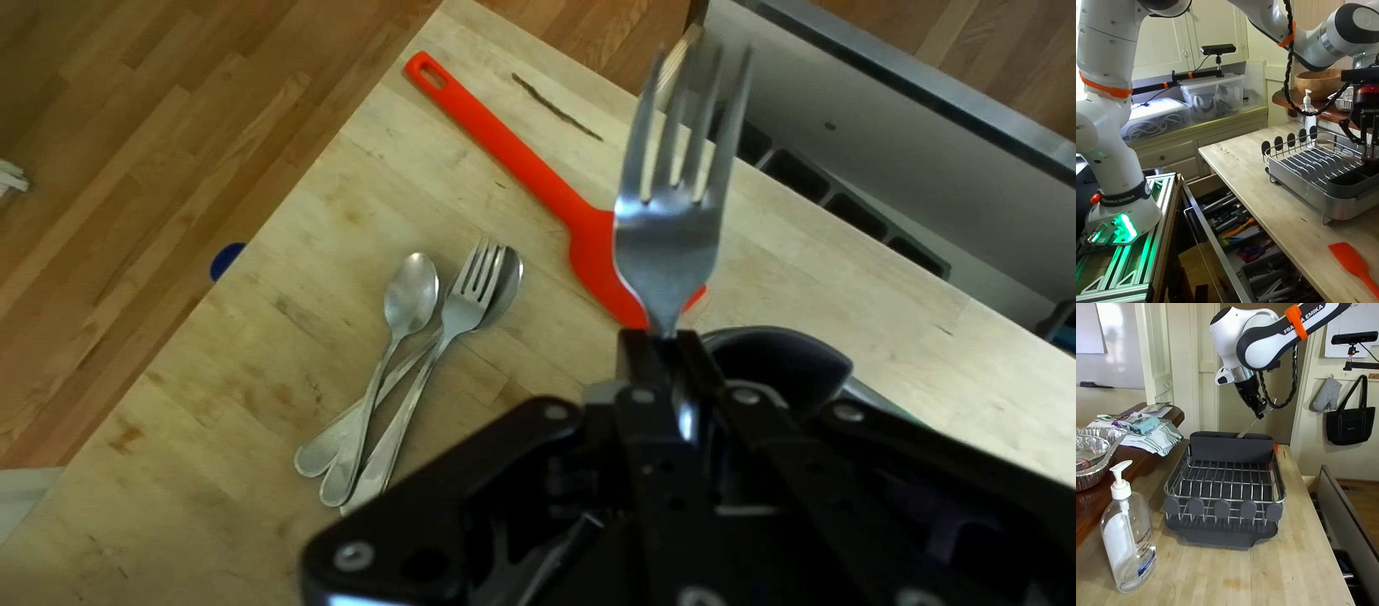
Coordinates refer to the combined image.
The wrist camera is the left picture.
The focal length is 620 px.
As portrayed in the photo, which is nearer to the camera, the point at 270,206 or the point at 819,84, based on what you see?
the point at 819,84

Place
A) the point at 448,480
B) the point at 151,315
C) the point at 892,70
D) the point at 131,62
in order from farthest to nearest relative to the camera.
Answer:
the point at 131,62, the point at 151,315, the point at 892,70, the point at 448,480

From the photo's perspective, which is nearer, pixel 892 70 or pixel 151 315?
pixel 892 70

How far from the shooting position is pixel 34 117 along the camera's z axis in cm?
151.3

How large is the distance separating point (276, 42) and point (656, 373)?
65.51 inches

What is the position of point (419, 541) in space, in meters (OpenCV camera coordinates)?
(-0.017, 0.033, 0.087)

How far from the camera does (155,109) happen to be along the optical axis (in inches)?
58.84

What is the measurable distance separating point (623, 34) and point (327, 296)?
1.242m

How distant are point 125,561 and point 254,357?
14.6cm

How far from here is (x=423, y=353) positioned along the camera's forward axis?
0.395 metres

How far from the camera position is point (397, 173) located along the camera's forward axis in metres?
0.430

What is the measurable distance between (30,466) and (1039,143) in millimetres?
1778

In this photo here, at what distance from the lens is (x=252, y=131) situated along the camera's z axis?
1463mm

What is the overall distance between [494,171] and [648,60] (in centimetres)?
113.6

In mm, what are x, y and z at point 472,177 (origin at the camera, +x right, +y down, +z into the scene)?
(-48, -88, 425)

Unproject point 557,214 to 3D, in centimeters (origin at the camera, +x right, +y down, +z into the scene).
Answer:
(1.1, -6.1, 41.0)

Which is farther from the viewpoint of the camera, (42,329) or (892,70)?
(42,329)

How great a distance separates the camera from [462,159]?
42.8 cm

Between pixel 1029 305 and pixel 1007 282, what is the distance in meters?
0.026

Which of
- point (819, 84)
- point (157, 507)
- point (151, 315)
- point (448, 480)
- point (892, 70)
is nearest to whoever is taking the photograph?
point (448, 480)

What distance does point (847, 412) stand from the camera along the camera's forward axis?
12.0 cm

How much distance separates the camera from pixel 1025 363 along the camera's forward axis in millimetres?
372

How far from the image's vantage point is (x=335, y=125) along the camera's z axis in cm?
144.9
